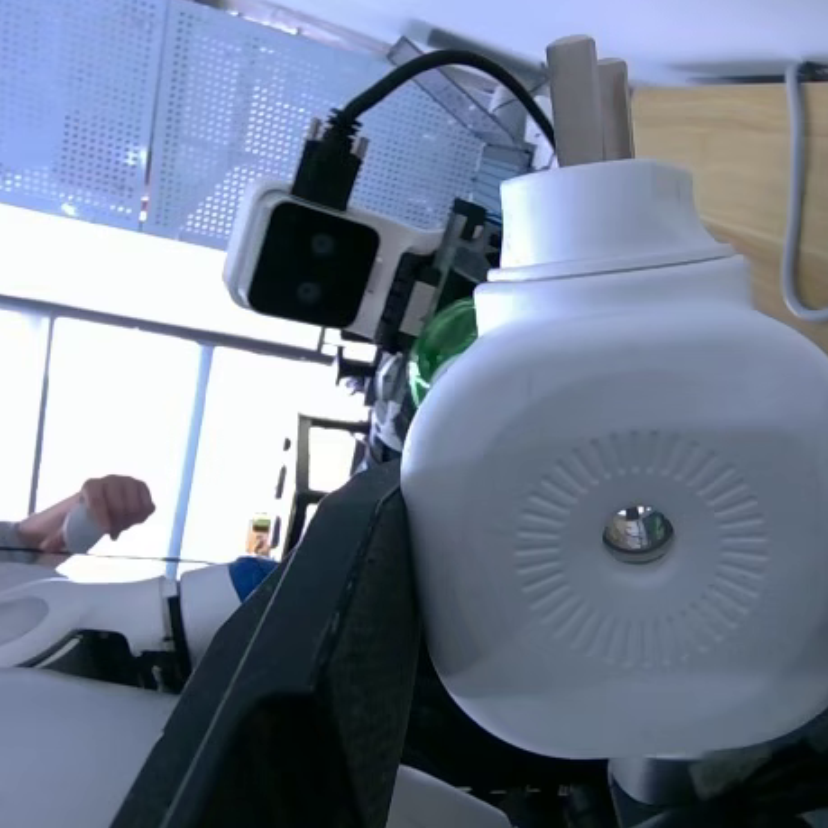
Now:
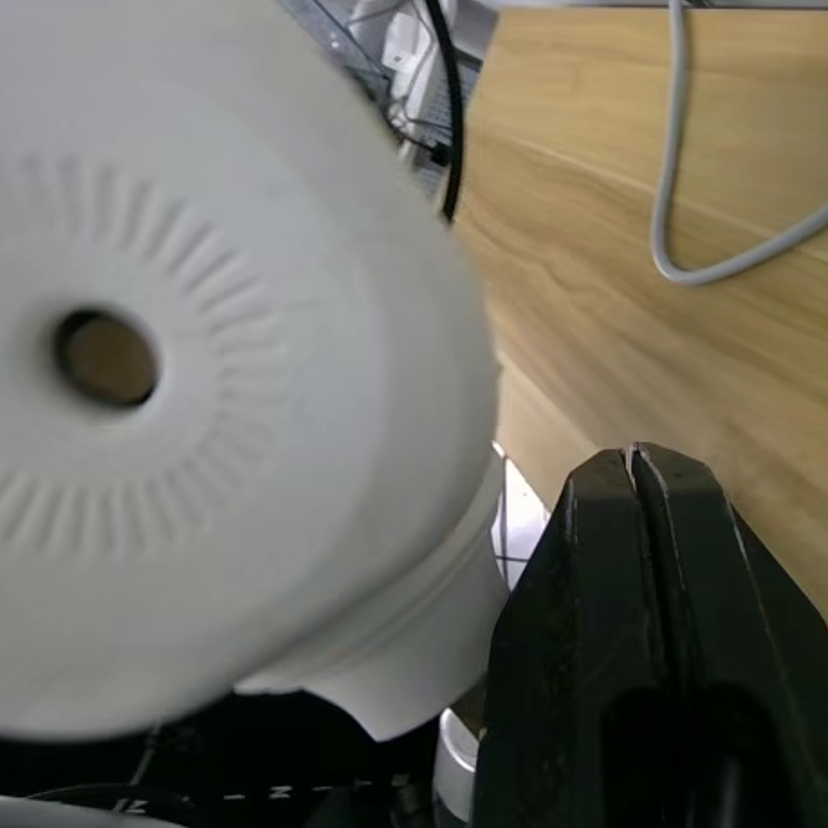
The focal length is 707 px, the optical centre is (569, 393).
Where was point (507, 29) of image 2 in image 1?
[642, 107]
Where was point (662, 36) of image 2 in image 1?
[780, 107]
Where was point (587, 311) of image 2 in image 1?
hidden
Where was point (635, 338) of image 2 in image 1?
hidden
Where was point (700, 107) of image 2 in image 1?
[819, 167]
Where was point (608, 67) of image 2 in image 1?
[734, 136]
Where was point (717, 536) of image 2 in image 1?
on the gripper
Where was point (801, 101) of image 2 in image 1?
out of view
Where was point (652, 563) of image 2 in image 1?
on the gripper
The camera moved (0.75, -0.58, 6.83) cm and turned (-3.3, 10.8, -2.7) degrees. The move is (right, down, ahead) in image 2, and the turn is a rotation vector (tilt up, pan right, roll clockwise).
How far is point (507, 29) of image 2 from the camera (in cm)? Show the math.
In image 1: (642, 107)
Lens distortion: small
Corrected for the turn = (642, 107) rotated by (3.3, -10.8, 2.7) degrees = (523, 60)
Shift in y = 60 - 29 = 31 px
Pixels from centre = 60 - 393 = -333 px
Depth = (focal length · move down - pixels from centre · move ahead) / shift = (707 · (-0.58) - (-333) · 6.83) / 31 = (-410.06 - (-2274.39)) / 31 = 1864.33 / 31 = 60.1 cm
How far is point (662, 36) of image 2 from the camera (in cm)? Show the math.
In image 1: (780, 107)
Lens distortion: small
Corrected for the turn = (780, 107) rotated by (3.3, -10.8, 2.7) degrees = (658, 78)
Shift in y = 78 - 36 = 42 px
Pixels from centre = 78 - 393 = -315 px
Depth = (focal length · move down - pixels from centre · move ahead) / shift = (707 · (-0.58) - (-315) · 6.83) / 42 = (-410.06 - (-2151.45)) / 42 = 1741.39 / 42 = 41.5 cm
